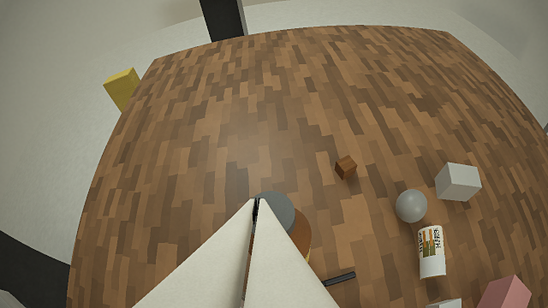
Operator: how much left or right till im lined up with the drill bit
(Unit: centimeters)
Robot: right 8.2
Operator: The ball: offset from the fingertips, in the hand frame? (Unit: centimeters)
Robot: right 16.9 / down 5.4 / forward 8.7
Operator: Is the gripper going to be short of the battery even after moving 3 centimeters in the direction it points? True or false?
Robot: true
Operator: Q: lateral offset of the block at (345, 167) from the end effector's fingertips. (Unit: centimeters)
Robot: right 10.4
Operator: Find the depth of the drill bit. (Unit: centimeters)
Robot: 21.2
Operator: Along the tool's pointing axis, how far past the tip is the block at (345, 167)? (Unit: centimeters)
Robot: 15.8
